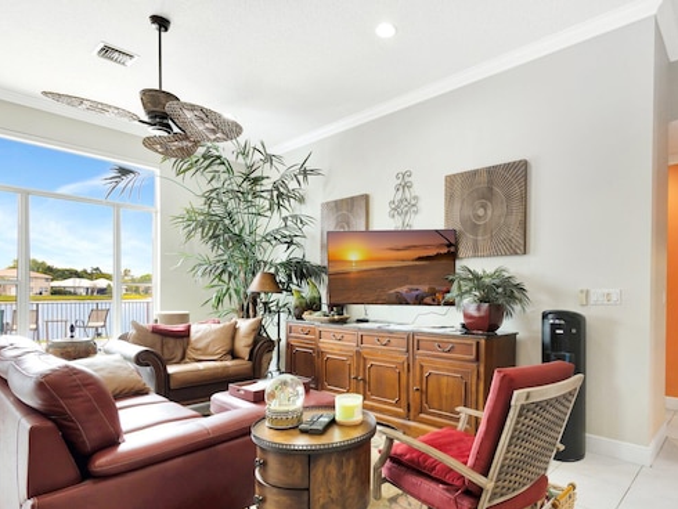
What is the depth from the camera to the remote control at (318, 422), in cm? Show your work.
Edges: (298, 429), (334, 419)
Physical span across the view ≈ 15.5 cm
Span in the image = √((334 - 298)² + (429 - 419)²) = 37 px
Focal length ≈ 410 px
Depth = focal length × physical span / span in the image = 410 × 15.5 / 37 = 171.8 cm
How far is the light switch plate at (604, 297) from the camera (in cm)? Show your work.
Edges: (588, 297), (621, 297)
Physical span across the view ≈ 25.1 cm
Span in the image = 621 - 588 = 33 px
Depth = focal length × physical span / span in the image = 410 × 25.1 / 33 = 311.8 cm
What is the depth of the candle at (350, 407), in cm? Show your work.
Edges: (349, 392), (349, 425)
Physical span across the view ≈ 13.9 cm
Span in the image = 425 - 392 = 33 px
Depth = focal length × physical span / span in the image = 410 × 13.9 / 33 = 172.7 cm
